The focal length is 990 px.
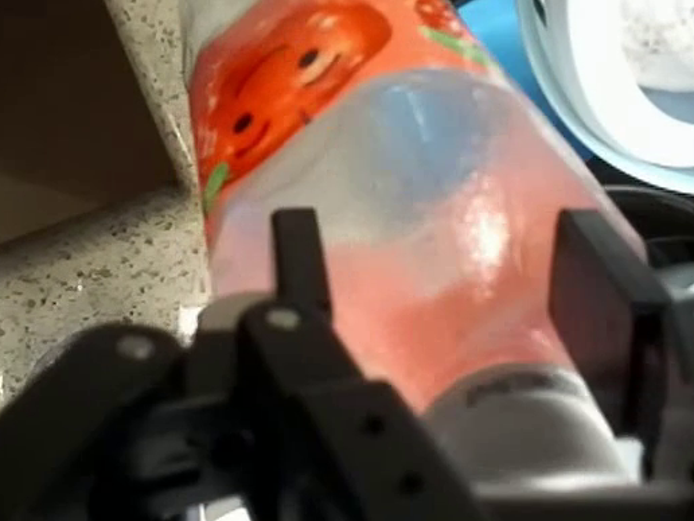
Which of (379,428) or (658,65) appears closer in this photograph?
(379,428)

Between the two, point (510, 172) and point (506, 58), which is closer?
point (510, 172)

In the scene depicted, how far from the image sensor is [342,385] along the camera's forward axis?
10.7cm

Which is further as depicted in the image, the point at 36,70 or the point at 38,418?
the point at 36,70

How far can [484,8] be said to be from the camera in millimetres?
421

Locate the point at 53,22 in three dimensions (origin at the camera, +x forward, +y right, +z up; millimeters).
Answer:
(843, -260, 211)

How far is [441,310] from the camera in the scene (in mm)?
181

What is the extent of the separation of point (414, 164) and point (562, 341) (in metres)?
0.046

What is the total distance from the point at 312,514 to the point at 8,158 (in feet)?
1.886

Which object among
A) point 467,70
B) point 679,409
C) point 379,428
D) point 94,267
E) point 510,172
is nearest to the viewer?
point 379,428

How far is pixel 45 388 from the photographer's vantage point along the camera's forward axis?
0.366 ft

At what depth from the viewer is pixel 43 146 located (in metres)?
0.612

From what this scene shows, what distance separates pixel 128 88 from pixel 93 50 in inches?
4.43

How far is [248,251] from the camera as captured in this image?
19.8 centimetres

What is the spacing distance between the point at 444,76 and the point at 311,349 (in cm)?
11.4

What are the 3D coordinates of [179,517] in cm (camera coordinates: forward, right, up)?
(12.4, -2.1, -3.2)

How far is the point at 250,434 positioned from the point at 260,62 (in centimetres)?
16.4

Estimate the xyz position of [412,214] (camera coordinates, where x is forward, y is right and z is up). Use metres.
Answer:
(0.191, 0.012, 0.009)

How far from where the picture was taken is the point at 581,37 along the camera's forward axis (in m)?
0.323

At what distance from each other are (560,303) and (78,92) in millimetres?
567

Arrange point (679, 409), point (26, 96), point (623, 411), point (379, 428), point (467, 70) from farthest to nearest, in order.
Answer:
point (26, 96), point (467, 70), point (623, 411), point (679, 409), point (379, 428)

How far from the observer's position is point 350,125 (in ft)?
0.689

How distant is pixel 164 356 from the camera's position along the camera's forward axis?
0.119 m
